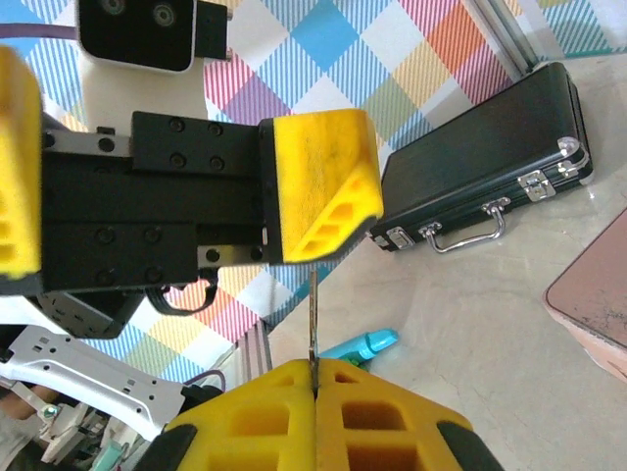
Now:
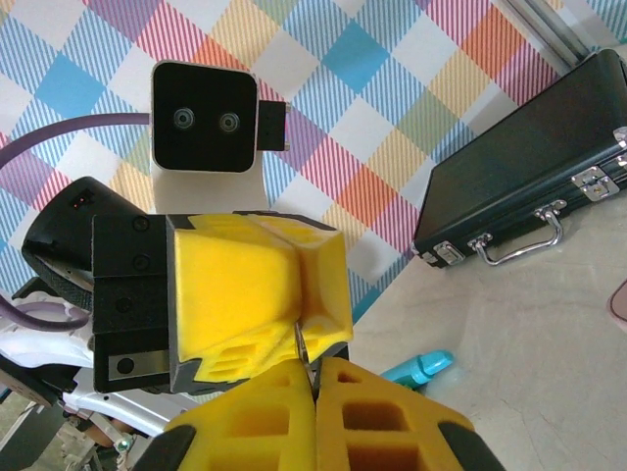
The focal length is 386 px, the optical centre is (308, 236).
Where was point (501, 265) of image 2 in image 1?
[447, 253]
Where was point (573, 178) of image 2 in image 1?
[519, 178]
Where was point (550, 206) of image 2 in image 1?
[496, 202]
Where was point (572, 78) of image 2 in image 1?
[525, 84]
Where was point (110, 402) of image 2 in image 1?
[51, 372]
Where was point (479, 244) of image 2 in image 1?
[429, 232]
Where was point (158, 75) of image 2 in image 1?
moved
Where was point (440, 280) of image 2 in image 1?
[389, 263]
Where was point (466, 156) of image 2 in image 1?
[423, 146]
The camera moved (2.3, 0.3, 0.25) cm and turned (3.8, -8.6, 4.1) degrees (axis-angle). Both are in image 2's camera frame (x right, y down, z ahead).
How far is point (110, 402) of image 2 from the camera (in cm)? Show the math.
Match in image 1: (51, 372)
Lens distortion: small
Corrected for the turn = (51, 372) rotated by (-3.8, 8.6, -4.1) degrees = (132, 404)
Shift in x = 132 − 110 = 22 px
Pixels from centre = 132 − 308 = -176 px
Depth = (focal length × move right − pixels from centre × move ahead) ÷ shift = (386 × 2.3 − (-176) × 0.25) ÷ 22 = (887.8 − (-44)) ÷ 22 = 931.8 ÷ 22 = 42.4 cm
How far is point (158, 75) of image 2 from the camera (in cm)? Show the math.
Match in image 1: it moved, so can't triangulate
Estimated depth ≈ 14.7 cm
